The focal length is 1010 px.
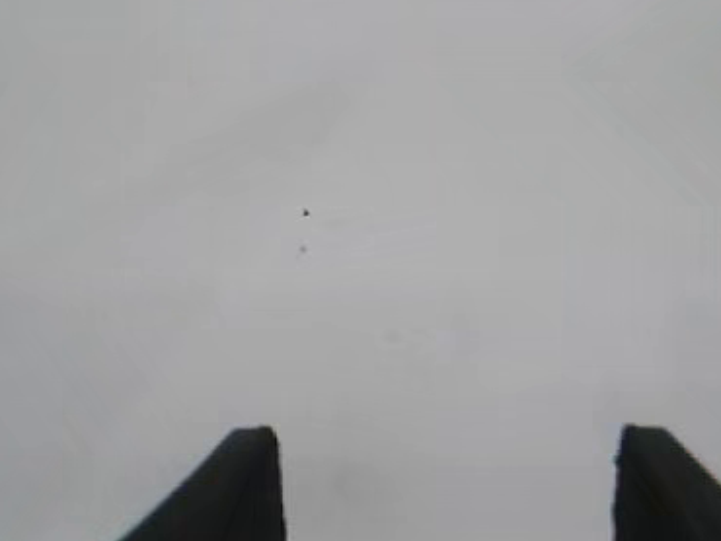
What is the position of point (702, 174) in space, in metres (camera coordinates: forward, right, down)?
(0.439, 0.153, -0.043)

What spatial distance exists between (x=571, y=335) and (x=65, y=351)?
20.5 cm

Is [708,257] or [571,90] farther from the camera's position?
[571,90]

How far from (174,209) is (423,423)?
156 millimetres

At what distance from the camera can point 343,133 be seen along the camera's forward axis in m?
0.475

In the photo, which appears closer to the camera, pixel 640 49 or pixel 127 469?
pixel 127 469

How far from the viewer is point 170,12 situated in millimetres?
536

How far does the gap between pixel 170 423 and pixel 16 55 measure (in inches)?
9.24

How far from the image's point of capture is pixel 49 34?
1.753 feet

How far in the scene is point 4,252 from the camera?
0.454 metres

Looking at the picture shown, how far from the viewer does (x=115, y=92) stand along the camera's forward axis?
0.505m

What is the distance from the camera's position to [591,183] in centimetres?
44.3

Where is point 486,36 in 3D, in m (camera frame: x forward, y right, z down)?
(0.505, 0.063, -0.119)

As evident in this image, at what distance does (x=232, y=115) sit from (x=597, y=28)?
0.611 ft

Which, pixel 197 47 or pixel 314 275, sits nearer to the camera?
pixel 314 275

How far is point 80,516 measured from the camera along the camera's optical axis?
0.379 metres

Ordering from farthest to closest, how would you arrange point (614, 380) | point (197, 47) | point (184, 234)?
point (197, 47), point (184, 234), point (614, 380)

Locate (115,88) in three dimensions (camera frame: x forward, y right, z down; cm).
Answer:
(50.7, -11.9, -8.9)

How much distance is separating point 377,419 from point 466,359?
0.142 feet

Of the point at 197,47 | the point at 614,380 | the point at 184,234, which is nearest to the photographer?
the point at 614,380

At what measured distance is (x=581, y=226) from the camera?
43.0 centimetres

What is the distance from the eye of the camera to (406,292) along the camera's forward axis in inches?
16.53

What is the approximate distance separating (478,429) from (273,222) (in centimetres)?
13.5
